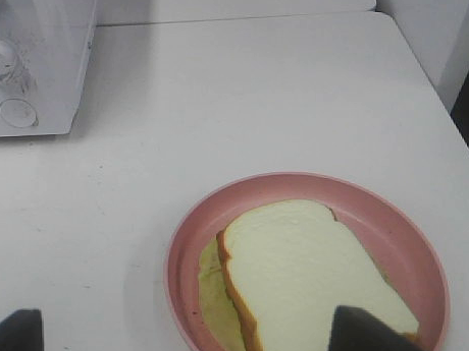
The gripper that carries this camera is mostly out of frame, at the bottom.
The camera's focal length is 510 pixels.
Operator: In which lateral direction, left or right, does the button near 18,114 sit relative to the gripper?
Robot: left
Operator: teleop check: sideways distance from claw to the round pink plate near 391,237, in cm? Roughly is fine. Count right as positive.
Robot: +17
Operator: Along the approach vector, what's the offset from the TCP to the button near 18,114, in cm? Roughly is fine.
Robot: 41
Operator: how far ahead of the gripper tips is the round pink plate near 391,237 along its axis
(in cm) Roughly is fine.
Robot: 28
